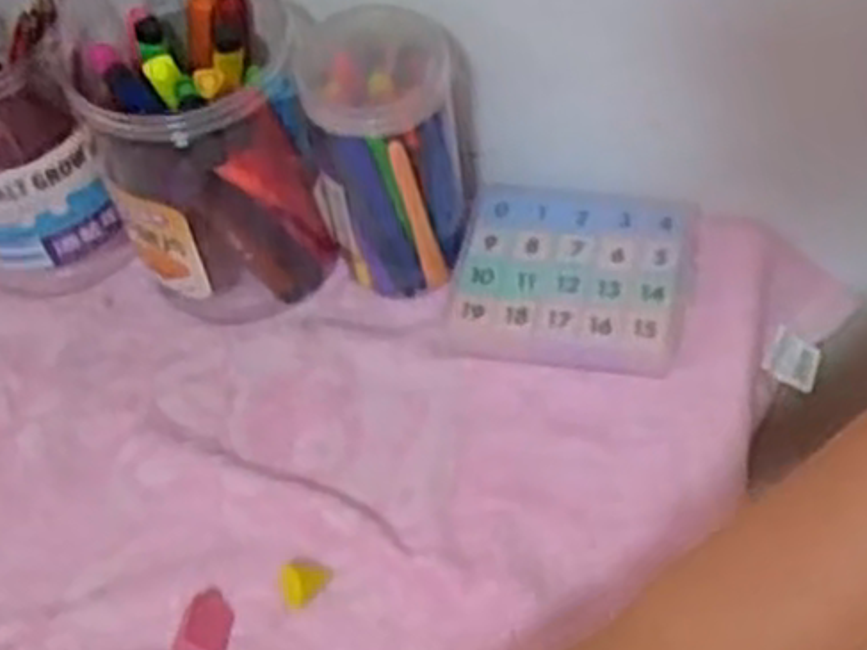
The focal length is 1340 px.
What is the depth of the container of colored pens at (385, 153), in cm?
62.7
